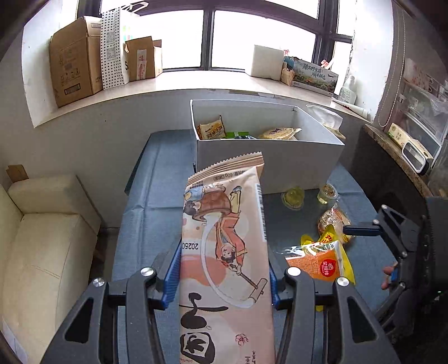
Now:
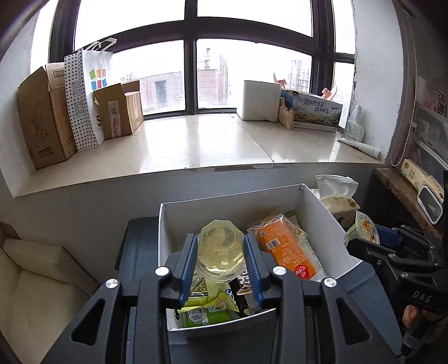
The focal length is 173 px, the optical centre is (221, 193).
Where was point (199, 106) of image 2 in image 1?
[213, 65]
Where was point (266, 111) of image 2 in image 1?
[271, 71]
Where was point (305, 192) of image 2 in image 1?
[297, 112]
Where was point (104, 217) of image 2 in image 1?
[128, 131]
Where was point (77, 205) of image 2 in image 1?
[106, 120]
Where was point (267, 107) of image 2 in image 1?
[272, 68]
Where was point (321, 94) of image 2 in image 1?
[320, 64]
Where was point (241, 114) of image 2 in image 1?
[249, 72]
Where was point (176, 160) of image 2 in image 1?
[199, 86]
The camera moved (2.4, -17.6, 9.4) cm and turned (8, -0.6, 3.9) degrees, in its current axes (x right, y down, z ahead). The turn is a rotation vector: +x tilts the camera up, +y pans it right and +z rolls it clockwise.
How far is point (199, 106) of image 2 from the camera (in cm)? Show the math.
Same point in image 1: (213, 65)
Lens distortion: too large to triangulate
Depth ~ 79.9 cm
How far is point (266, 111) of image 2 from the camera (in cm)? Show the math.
Same point in image 1: (271, 71)
Lens distortion: too large to triangulate
Depth ~ 65.8 cm
